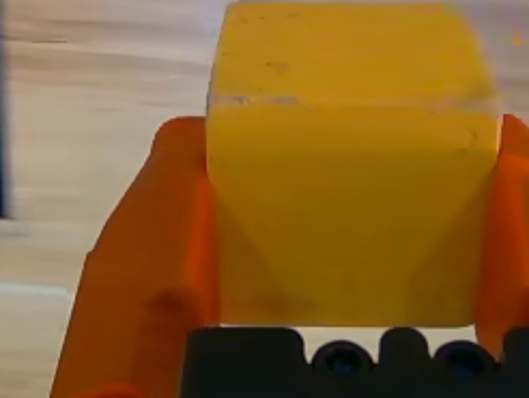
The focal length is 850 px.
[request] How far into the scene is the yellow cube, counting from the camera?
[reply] 12.0 cm.
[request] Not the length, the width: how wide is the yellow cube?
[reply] 4.1 cm.
